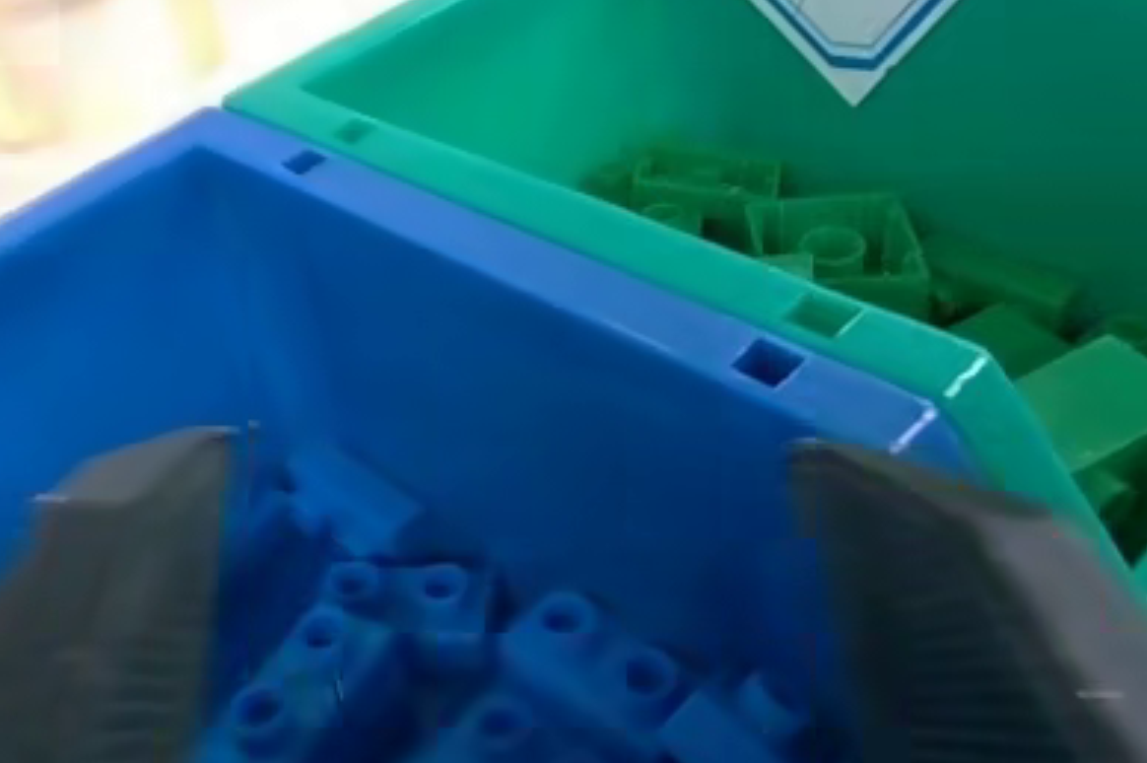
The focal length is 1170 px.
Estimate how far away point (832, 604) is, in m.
0.095
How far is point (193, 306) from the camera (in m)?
0.234
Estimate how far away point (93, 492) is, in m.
0.084
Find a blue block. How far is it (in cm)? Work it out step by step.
Pixel: (610, 684)
Opposite edges: (564, 718), (624, 634)
Size in pixels = √((624 - 564)² + (718 - 634)²) = 103 px
Actual size ≈ 1.7 cm
Distance from the camera = focal length × actual size / size in pixels = 1170 × 1.7 / 103 = 19.3 cm
